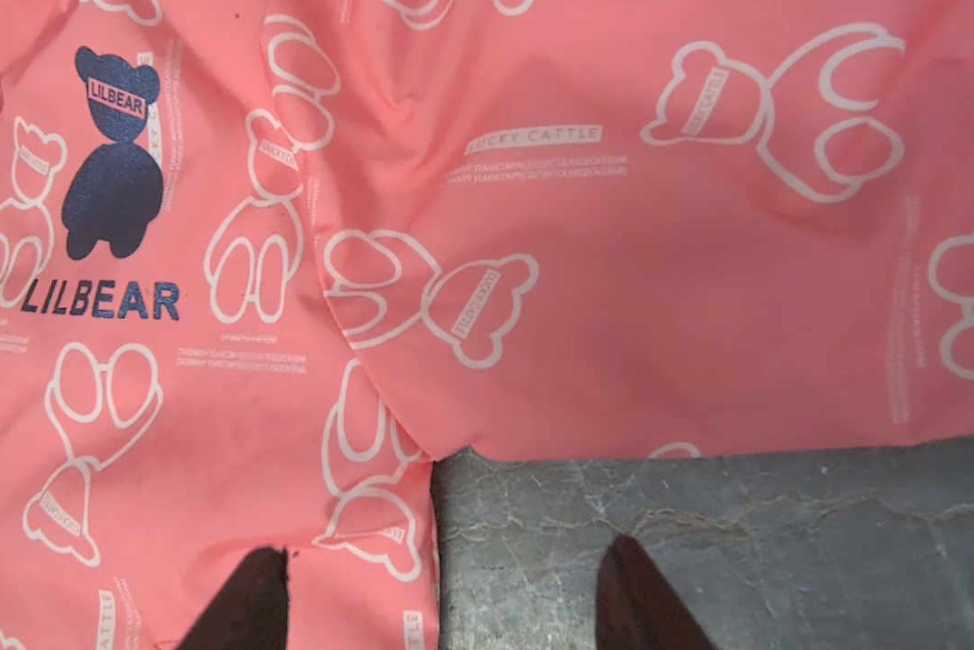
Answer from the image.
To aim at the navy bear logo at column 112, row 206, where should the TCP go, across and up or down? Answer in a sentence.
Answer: Relative to where the gripper currently aims, the navy bear logo lies 11.6cm left and 0.5cm up.
